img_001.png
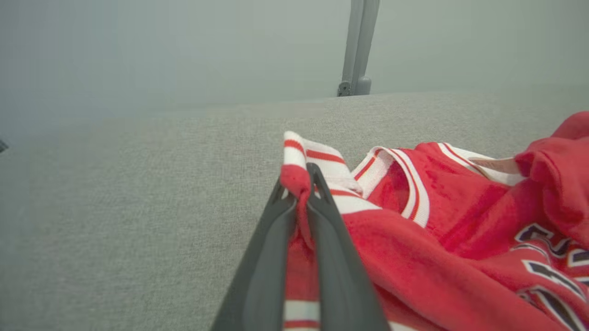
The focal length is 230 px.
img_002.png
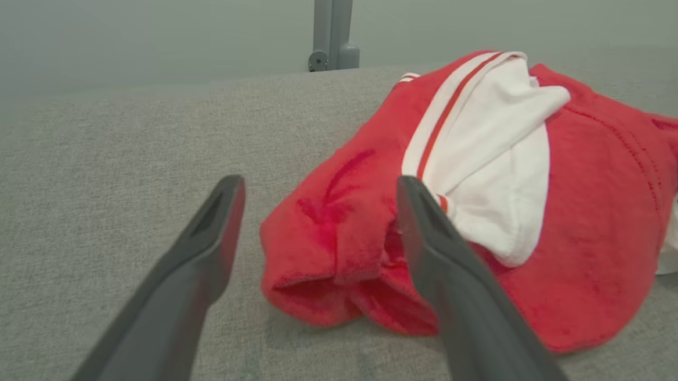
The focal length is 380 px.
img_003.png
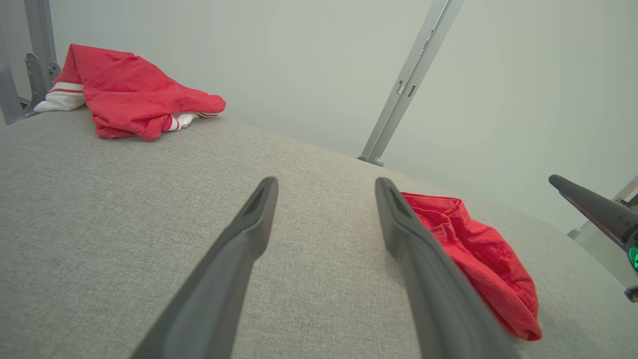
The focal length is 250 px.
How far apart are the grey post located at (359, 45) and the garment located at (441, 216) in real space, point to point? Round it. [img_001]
Roughly 55cm
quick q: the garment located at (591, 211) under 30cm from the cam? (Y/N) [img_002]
Y
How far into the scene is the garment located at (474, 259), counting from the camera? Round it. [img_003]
Roughly 24cm
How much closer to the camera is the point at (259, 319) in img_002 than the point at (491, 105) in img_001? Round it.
12cm
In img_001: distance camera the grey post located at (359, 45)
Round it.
Roughly 58cm
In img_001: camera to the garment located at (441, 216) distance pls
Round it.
Roughly 15cm
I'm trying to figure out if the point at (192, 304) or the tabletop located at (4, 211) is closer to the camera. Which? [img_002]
The point at (192, 304)
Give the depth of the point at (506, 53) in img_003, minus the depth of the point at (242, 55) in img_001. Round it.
13cm
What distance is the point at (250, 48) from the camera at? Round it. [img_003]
Roughly 67cm
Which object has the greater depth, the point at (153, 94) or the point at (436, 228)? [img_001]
The point at (153, 94)
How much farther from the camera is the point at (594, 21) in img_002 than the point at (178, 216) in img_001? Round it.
66cm
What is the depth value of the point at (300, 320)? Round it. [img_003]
Roughly 19cm
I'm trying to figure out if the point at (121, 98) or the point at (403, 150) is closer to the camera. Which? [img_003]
The point at (121, 98)
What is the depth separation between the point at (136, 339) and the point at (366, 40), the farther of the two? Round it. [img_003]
Roughly 50cm
